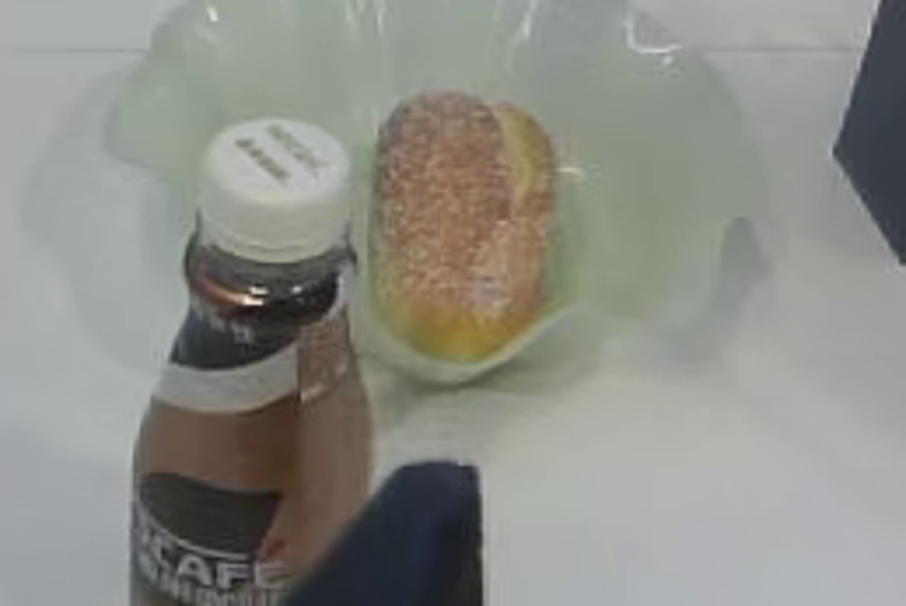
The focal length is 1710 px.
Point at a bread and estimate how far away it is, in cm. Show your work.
Location: (466, 166)
Opposite edges: (372, 220), (550, 233)
Apparent size = sqrt((550 - 372)^2 + (233 - 220)^2) = 178 px
Physical size: about 5.7 cm
Distance = focal length * physical size / apparent size = 1710 * 5.7 / 178 = 54.8 cm
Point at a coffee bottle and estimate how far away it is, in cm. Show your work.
Location: (250, 474)
Opposite edges: (155, 399), (365, 399)
Apparent size = 365 - 155 = 210 px
Physical size: about 4.8 cm
Distance = focal length * physical size / apparent size = 1710 * 4.8 / 210 = 39.1 cm
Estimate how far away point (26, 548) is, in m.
0.479
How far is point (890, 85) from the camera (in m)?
0.658
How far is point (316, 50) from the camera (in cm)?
63.9
